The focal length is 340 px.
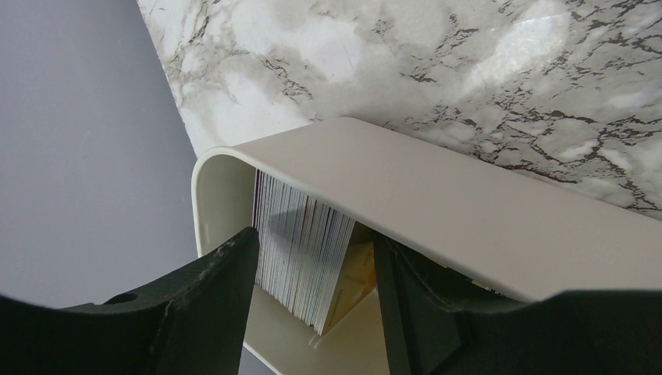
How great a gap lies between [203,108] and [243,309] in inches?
7.17

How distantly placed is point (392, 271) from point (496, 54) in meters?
0.09

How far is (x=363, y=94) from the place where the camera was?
0.554 ft

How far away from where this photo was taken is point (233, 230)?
0.16 meters

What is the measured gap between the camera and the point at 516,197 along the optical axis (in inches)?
4.75

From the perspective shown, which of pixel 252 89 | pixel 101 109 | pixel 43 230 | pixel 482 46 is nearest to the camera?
pixel 482 46

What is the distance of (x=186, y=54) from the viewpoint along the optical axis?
0.796 feet

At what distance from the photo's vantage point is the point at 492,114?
0.448 feet

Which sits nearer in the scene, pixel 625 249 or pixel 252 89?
pixel 625 249

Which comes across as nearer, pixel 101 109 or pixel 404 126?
pixel 404 126

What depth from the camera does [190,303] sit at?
0.241 ft

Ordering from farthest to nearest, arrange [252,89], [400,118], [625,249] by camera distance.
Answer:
[252,89] > [400,118] > [625,249]

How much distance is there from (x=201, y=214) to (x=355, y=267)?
0.07 metres

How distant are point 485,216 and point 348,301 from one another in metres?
0.09

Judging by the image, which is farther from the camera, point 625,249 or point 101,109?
point 101,109

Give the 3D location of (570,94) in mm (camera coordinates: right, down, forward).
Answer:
(84, -35, 119)

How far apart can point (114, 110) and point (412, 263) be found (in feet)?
0.96

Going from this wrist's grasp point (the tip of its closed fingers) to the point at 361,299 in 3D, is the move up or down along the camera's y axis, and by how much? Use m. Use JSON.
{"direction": "down", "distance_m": 0.042}

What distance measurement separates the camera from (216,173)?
0.14 meters

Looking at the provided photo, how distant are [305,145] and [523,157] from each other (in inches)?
3.47

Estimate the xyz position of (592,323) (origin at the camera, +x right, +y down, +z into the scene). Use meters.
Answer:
(0.025, 0.013, 0.033)

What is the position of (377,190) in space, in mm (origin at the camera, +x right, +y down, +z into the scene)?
(15, 0, 117)

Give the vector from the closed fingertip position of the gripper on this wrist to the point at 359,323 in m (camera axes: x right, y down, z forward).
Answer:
(0.021, 0.052, 0.032)

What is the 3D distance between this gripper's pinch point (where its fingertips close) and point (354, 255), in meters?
0.02

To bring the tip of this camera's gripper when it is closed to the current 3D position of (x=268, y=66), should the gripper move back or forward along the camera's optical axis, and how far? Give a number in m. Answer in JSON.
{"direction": "forward", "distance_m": 0.051}

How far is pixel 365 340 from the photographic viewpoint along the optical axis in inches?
6.82

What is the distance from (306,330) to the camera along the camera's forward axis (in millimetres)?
172
